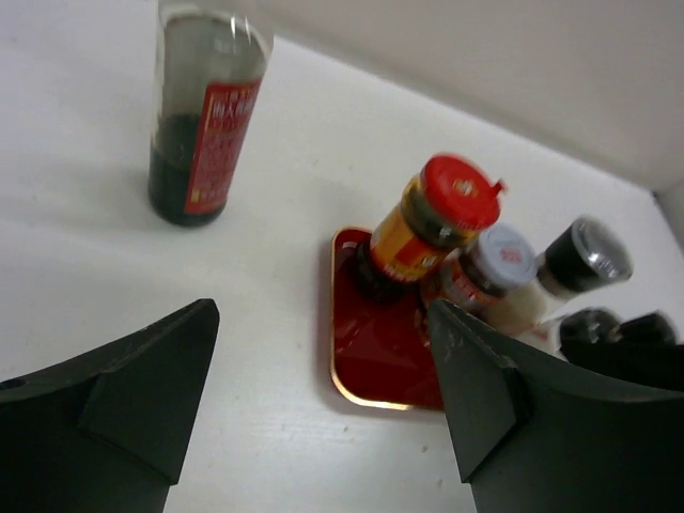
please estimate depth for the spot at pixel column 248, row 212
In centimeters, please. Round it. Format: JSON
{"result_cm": 38}
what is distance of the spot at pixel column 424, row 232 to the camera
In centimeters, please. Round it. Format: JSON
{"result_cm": 30}
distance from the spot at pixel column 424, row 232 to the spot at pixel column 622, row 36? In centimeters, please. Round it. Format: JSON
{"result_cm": 51}
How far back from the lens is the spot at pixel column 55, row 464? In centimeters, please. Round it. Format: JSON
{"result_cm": 7}
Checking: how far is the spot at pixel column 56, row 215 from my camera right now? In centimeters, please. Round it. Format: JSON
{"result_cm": 31}
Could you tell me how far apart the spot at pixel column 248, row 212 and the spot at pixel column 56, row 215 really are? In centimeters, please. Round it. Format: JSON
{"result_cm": 15}
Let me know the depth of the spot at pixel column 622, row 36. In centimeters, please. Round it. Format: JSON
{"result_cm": 56}
